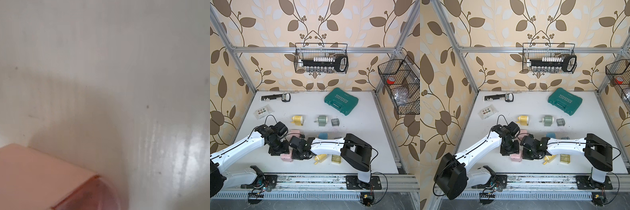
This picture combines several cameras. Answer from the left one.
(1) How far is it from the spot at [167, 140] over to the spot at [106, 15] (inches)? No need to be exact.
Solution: It's about 2 inches.
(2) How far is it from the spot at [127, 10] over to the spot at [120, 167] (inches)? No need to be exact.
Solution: It's about 2 inches.
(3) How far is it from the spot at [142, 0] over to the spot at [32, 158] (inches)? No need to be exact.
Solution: It's about 3 inches.
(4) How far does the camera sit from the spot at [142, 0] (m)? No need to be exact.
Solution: The camera is 0.09 meters from the spot at [142, 0].
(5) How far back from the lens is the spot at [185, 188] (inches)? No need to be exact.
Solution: Approximately 4 inches.
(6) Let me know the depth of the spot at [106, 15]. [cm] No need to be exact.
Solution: Estimated at 10 centimeters.
